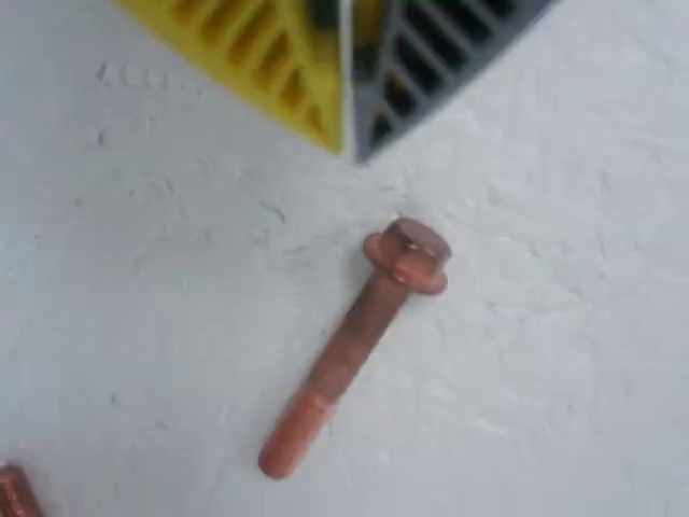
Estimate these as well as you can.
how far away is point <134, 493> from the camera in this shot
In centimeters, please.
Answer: 19.1 cm
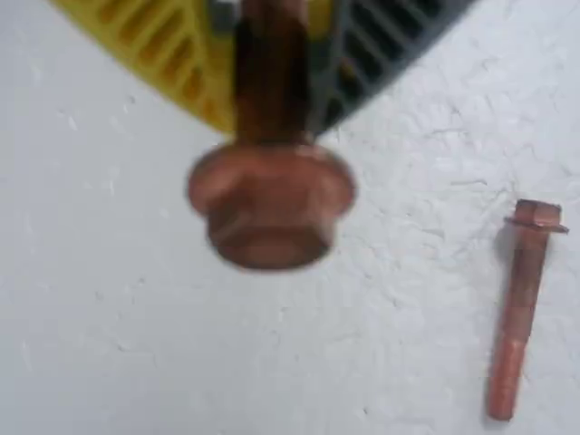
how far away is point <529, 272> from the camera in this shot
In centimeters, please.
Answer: 28.3 cm
